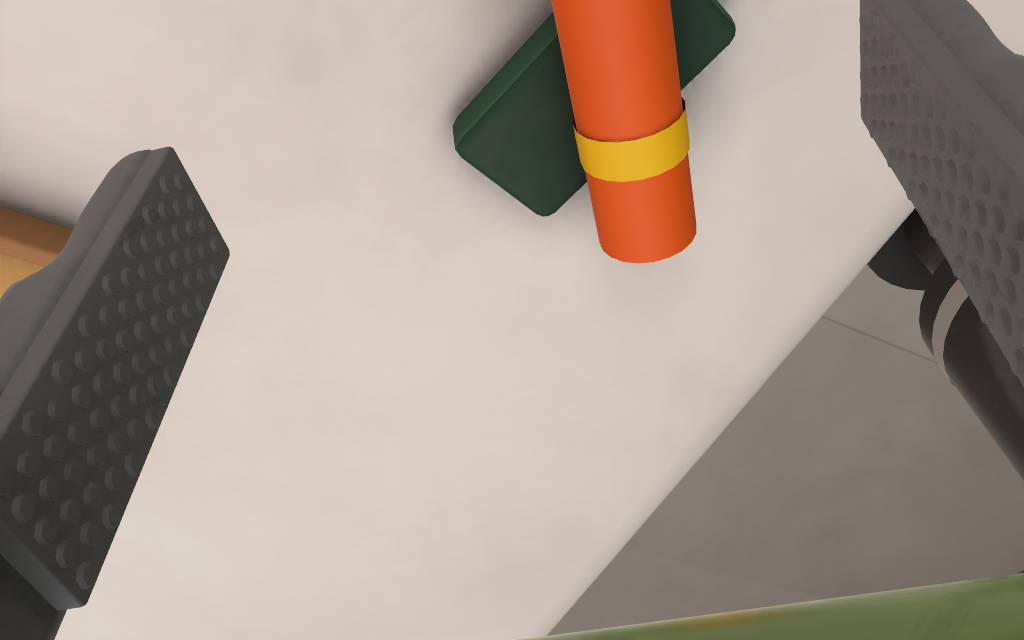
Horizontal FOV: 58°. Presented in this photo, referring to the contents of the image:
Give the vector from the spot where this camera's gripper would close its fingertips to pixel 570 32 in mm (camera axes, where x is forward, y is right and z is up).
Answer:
(136, 18, 58)

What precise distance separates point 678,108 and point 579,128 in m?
0.033

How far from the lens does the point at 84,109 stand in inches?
13.10

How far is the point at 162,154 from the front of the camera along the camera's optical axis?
0.468 ft

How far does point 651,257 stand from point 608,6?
9.2 centimetres

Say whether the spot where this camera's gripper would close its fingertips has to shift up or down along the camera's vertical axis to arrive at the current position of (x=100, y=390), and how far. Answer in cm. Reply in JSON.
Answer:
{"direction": "down", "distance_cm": 3.8}

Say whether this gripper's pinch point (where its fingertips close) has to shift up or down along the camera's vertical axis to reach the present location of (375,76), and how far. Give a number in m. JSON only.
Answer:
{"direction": "up", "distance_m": 0.060}

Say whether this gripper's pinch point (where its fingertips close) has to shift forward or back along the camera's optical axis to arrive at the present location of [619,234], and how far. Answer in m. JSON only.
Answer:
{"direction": "forward", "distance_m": 0.179}

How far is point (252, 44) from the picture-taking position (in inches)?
12.79

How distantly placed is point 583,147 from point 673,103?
3.3 cm

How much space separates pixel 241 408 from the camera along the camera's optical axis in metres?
0.429

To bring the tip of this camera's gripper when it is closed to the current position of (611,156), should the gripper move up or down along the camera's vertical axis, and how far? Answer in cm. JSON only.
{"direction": "up", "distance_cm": 2.4}

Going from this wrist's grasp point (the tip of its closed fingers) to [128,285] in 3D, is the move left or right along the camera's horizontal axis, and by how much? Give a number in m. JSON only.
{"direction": "left", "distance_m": 0.052}

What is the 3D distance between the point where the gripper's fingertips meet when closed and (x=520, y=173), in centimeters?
19.8

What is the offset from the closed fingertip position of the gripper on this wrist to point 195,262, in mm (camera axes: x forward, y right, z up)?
(1, -50, -20)

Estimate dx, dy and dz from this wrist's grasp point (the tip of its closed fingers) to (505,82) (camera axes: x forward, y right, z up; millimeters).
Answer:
(181, -2, 55)

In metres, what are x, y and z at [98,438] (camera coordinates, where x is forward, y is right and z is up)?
(0.113, -0.051, -0.015)

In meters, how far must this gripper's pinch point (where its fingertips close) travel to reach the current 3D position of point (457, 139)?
0.195

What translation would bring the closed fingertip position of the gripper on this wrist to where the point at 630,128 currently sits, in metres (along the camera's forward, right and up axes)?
(0.150, 0.038, 0.032)

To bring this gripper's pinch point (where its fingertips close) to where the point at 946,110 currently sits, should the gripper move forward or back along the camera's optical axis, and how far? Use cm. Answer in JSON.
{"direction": "back", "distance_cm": 4.0}
